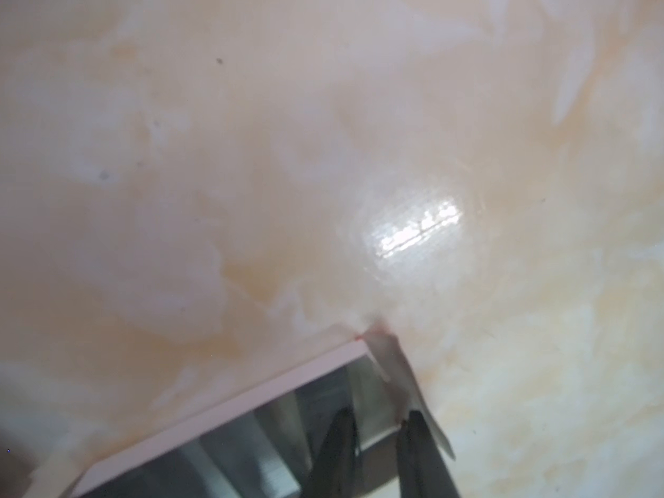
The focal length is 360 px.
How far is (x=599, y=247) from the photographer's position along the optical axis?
3.65 inches

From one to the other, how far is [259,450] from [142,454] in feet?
0.09

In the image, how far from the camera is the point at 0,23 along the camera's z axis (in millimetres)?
61

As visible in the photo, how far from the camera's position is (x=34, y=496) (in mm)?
93

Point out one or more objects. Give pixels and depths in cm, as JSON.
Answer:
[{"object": "staples", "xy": [223, 463], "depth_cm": 9.6}, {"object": "small pale tray", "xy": [233, 409], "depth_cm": 9.2}]

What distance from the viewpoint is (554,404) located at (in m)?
0.11

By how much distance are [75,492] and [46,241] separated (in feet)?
0.19

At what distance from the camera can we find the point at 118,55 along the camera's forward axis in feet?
0.21

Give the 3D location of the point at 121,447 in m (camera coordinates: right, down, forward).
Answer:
(-0.048, 0.043, 0.092)

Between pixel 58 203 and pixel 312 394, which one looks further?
pixel 312 394

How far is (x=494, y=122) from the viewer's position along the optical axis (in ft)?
0.25

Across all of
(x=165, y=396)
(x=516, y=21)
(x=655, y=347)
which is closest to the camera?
(x=516, y=21)

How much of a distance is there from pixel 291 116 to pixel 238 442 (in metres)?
0.07

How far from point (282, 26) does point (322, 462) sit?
0.265 ft

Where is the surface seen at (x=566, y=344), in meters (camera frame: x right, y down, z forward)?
(0.073, 0.028, 0.104)

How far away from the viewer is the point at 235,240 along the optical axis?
0.256 ft

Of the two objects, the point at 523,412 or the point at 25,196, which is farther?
the point at 523,412

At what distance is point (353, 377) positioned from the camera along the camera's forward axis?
9.2cm
